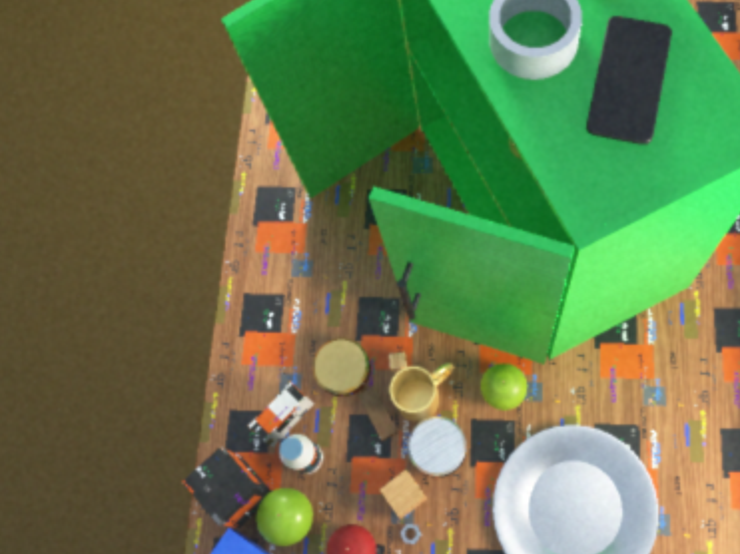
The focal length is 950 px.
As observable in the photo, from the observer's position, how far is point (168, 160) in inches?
95.33

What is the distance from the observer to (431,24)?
128.9cm

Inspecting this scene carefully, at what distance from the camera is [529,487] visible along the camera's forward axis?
54.40 inches

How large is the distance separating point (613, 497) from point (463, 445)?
228 millimetres

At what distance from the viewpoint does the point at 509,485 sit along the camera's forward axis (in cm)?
137.9

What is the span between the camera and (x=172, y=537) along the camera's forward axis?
2.149 m

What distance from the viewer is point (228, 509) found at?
131.3 centimetres

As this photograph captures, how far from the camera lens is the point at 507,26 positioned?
102.0cm

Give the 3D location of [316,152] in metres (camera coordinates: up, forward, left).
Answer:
(0.189, 1.434, 0.081)

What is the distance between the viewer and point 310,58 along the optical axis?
121.0cm

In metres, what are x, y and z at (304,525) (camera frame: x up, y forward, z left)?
(-0.345, 1.358, 0.090)

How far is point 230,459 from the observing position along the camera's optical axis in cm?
133.2

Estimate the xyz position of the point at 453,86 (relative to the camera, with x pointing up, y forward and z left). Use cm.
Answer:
(26.4, 129.2, -11.6)
